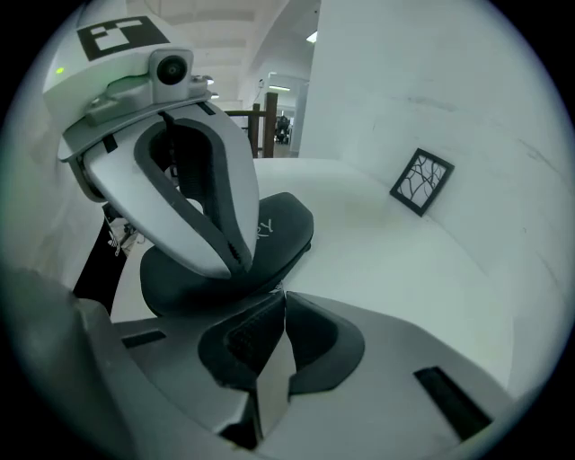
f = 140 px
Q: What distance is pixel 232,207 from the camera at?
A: Close to 7.3cm.
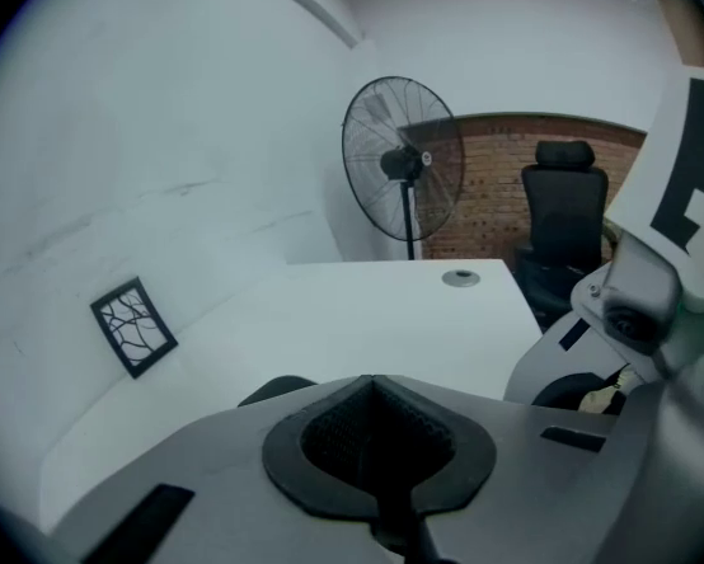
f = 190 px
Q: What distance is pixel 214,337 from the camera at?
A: Close to 29.7cm.
